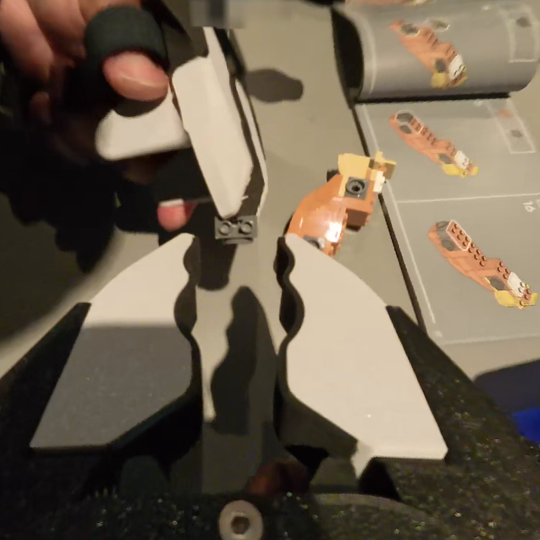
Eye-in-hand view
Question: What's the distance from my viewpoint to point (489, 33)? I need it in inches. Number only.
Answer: 11

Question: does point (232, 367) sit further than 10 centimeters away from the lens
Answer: yes

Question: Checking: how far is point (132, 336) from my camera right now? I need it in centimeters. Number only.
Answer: 8

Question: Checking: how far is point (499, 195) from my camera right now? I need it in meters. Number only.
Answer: 0.27

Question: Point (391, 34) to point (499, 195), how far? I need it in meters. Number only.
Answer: 0.13

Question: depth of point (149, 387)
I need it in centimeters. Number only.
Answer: 7

